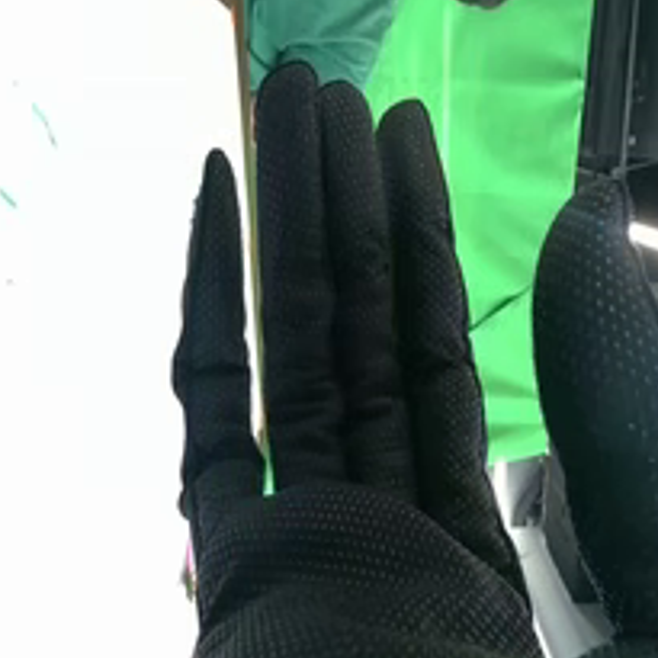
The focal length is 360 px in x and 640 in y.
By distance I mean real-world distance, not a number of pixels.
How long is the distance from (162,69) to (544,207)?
1.030 meters

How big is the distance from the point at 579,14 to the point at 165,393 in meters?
1.108

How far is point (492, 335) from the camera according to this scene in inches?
41.90

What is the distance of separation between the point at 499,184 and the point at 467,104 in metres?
0.155

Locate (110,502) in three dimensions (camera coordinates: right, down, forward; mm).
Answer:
(-112, 50, 190)

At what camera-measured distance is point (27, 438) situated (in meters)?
0.147

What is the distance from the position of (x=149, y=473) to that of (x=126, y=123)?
0.114 m

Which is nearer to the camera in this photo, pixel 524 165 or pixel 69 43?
pixel 69 43

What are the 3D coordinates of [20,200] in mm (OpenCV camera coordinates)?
(-120, -28, 145)

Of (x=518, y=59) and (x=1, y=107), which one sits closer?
(x=1, y=107)

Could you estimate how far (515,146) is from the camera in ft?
3.143

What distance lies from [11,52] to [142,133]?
0.078m

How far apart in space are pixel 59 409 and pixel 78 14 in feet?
0.338

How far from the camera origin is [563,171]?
0.964 metres

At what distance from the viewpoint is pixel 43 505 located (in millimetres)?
155

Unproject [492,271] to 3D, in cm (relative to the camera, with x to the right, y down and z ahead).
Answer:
(47.4, -9.4, 102.7)

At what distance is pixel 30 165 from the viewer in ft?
0.489

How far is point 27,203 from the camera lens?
0.483 ft

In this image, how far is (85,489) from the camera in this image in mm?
175

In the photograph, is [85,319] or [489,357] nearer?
[85,319]

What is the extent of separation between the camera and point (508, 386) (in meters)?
1.089
